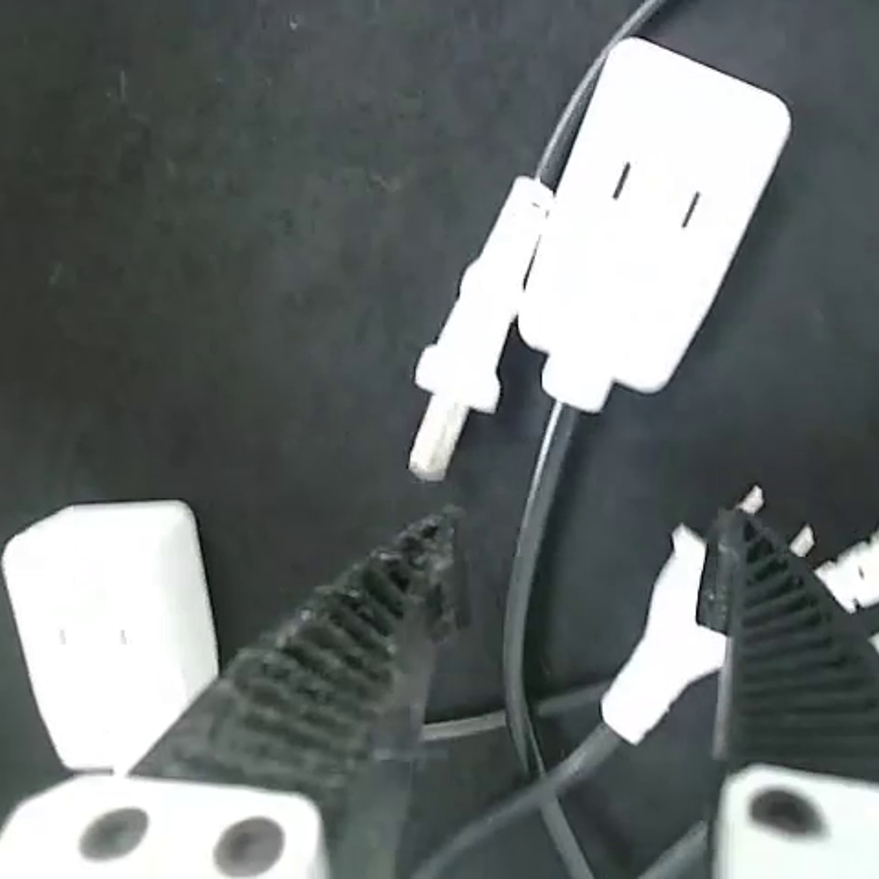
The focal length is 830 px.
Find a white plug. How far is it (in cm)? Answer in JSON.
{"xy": [678, 145], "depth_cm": 13.0}
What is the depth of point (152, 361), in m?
0.164
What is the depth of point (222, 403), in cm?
16.6
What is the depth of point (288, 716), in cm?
9.0
